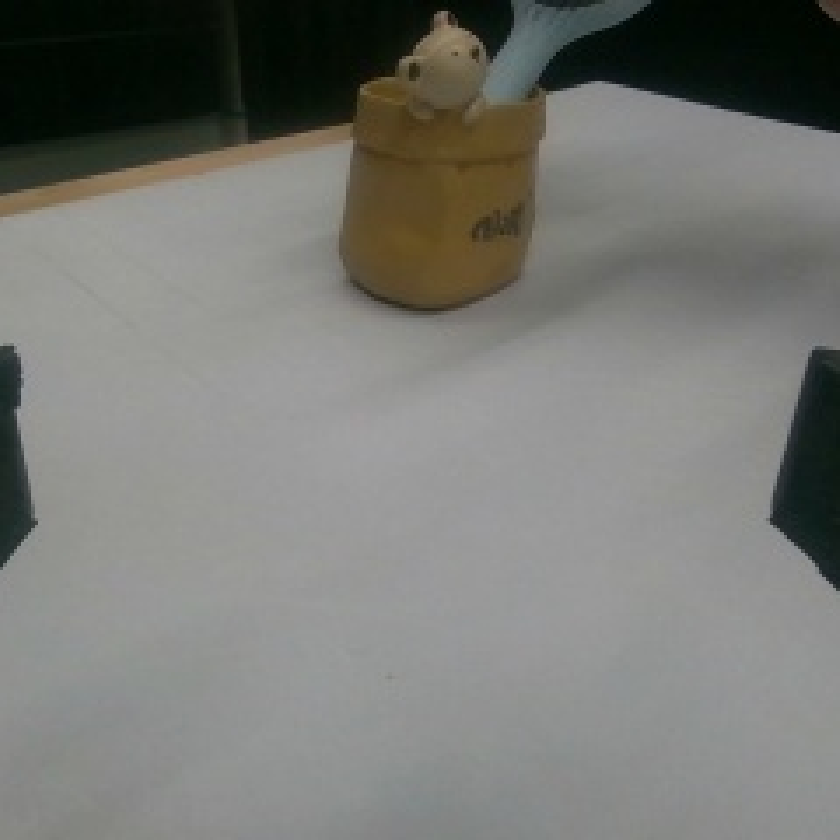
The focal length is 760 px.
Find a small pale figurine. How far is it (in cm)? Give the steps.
Location: (442, 71)
Endpoints: (400, 62), (484, 70)
Apparent size = √((484 − 400)² + (70 − 62)²) = 84 px
Real size ≈ 2.8 cm
Depth = focal length × real size / apparent size = 760 × 2.8 / 84 = 25.3 cm
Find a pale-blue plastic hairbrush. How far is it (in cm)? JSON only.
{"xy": [516, 61], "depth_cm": 29.9}
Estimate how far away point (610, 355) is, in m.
0.281
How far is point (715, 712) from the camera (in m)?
0.159
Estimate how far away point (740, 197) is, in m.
0.425
